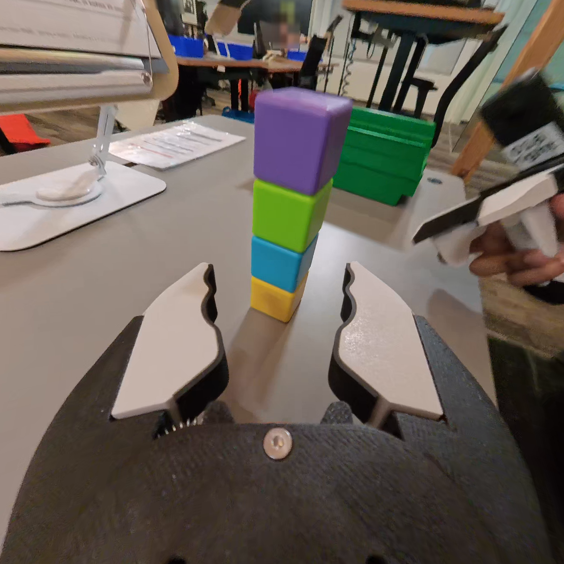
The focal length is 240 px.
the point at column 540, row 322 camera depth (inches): 49.6
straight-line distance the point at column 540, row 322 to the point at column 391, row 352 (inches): 70.9
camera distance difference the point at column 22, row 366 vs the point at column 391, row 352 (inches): 3.9
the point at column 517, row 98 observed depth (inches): 8.4
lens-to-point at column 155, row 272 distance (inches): 10.1
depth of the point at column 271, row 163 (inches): 5.3
